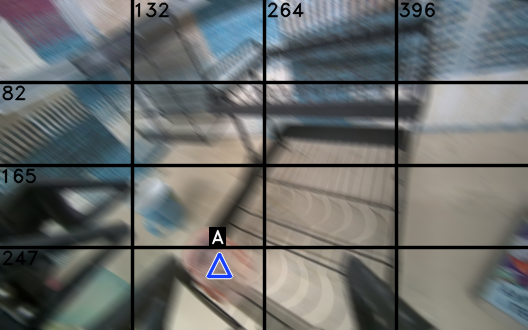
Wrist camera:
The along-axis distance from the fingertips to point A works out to 11.0 centimeters.
